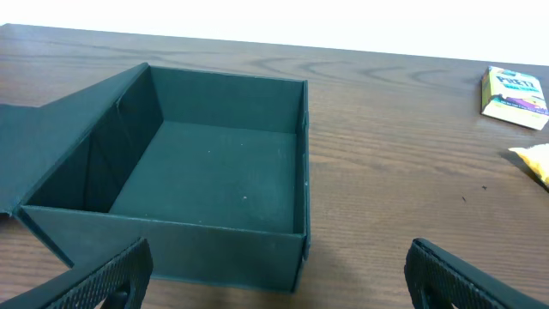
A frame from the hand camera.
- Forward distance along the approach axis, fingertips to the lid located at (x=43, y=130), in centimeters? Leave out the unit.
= 14.5
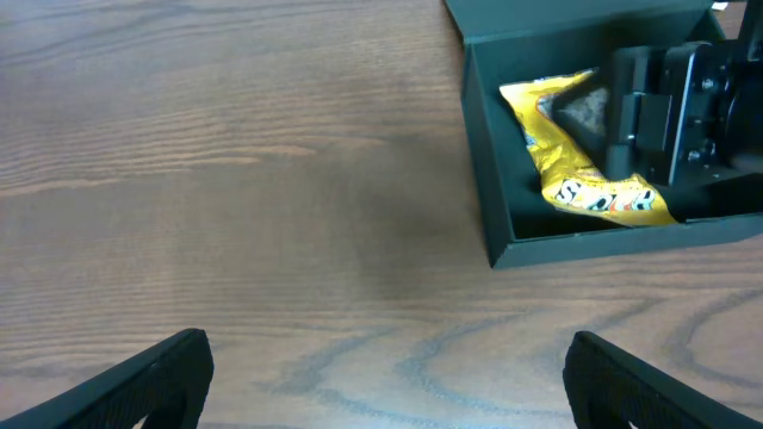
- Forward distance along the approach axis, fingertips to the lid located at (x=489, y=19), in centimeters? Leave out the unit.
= 40.1
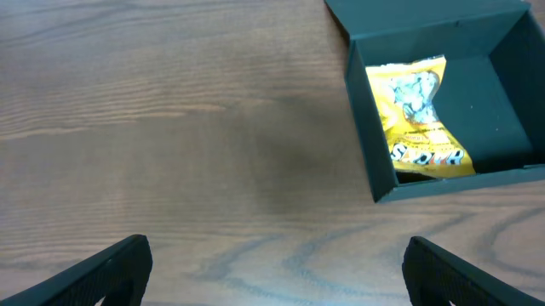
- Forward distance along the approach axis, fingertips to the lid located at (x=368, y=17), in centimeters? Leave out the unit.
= 33.8
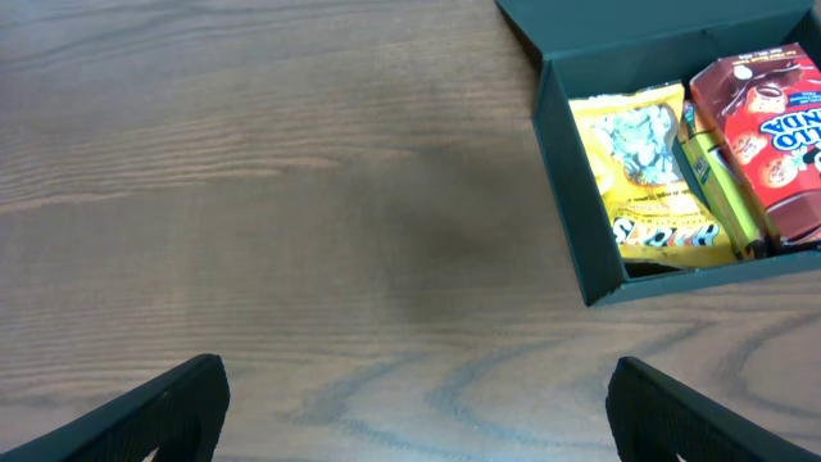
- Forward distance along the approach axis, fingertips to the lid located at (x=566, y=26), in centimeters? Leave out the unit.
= 31.6
